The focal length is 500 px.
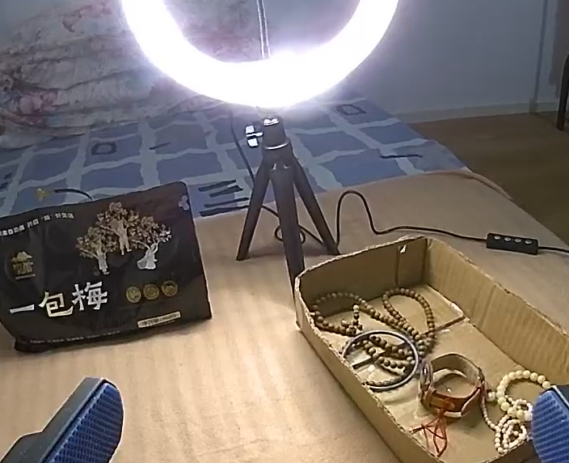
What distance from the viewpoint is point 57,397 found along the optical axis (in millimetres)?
438

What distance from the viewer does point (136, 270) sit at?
1.635 ft

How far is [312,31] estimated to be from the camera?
44.4 centimetres

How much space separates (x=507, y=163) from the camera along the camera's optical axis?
1.688 m

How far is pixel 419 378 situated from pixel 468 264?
0.436 ft

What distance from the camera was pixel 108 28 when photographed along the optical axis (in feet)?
3.506

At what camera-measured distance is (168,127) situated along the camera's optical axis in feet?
3.757

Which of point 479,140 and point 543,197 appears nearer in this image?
point 543,197

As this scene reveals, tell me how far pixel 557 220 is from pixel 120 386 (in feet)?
4.360

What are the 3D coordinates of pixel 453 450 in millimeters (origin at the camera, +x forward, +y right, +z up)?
(356, 134, -176)

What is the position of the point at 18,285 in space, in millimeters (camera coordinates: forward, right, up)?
(470, -282, -54)

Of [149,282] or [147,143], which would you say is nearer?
[149,282]

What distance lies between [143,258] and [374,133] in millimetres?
686

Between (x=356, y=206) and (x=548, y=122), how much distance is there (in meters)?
1.764

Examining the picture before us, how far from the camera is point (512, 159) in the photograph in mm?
1713

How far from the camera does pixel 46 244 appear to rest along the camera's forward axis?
471 millimetres

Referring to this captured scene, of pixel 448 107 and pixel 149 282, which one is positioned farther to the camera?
pixel 448 107

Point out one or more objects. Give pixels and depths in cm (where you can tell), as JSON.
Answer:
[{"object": "necklace", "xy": [385, 316]}, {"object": "box", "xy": [514, 300], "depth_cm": 43.4}]
